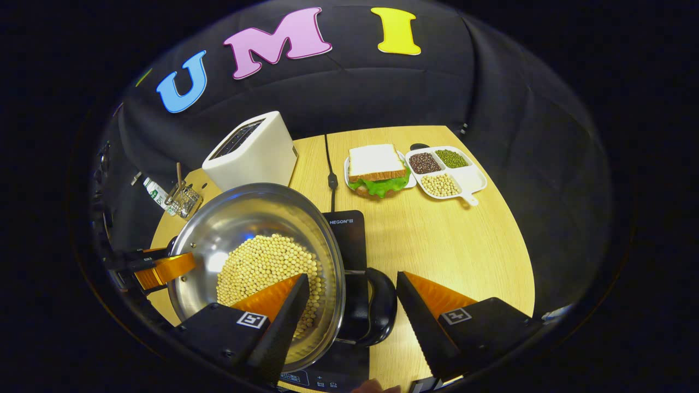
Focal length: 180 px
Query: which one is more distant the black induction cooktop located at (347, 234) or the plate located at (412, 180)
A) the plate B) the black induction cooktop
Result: A
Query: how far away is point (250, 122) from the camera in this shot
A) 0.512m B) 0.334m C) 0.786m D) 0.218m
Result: B
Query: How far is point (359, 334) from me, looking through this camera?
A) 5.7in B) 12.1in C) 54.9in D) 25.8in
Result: A
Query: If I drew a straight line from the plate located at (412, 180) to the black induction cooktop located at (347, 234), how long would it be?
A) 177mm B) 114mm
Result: A
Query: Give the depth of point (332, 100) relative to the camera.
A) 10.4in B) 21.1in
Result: B
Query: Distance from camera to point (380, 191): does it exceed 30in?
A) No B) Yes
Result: A
